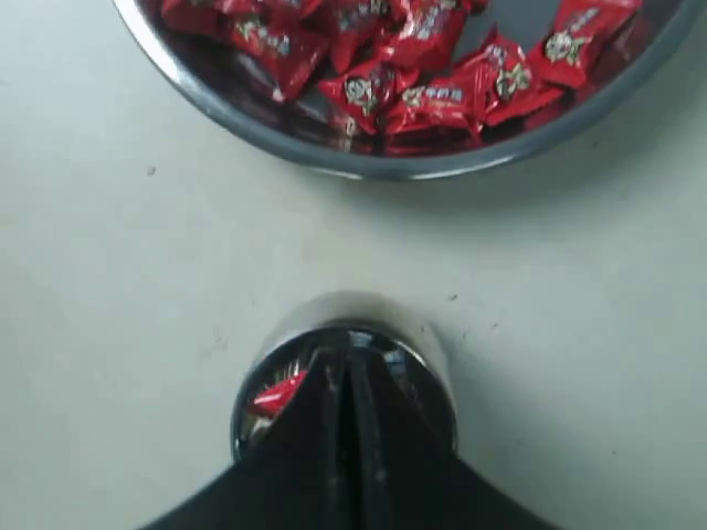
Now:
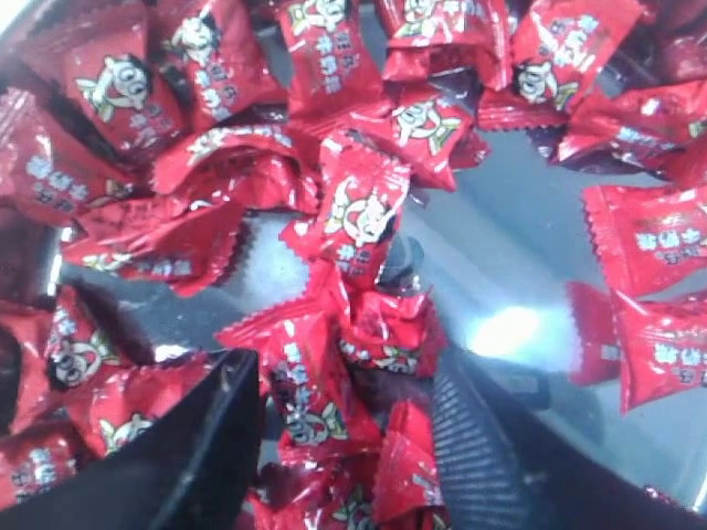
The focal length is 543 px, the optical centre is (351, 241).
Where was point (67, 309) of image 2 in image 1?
out of view
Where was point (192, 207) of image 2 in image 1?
out of view
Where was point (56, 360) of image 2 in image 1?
out of view
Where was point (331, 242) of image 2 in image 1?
out of view
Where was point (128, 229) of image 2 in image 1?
out of view
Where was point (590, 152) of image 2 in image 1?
out of view
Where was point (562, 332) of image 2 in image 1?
out of view
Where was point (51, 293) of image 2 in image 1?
out of view
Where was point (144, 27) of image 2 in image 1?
out of view
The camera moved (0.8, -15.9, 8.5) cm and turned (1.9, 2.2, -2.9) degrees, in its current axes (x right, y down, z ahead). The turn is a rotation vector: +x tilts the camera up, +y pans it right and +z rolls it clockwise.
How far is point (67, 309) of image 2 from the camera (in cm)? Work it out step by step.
Match in image 1: out of view, so can't triangulate
Estimated depth ~ 13.4 cm
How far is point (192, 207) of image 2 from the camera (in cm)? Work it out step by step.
Match in image 1: out of view, so can't triangulate
Estimated depth ~ 13.3 cm
